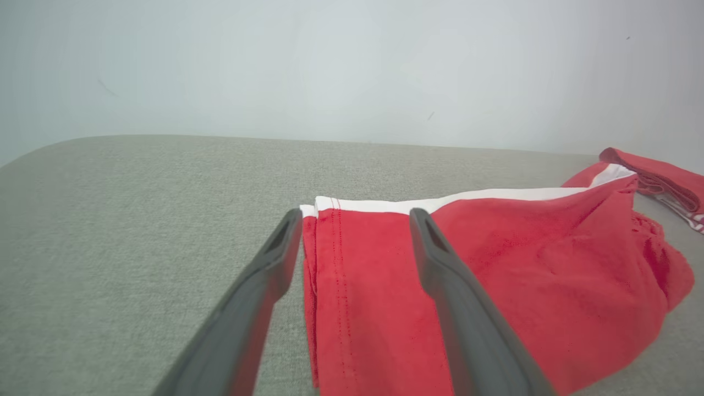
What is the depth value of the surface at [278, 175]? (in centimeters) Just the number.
28.4
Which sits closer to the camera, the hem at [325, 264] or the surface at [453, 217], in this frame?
hem at [325, 264]
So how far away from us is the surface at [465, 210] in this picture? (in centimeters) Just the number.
22.4
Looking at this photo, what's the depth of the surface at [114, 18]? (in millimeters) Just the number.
376
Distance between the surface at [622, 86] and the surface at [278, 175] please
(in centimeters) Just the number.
78.1
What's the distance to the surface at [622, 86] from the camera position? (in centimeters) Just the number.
56.5
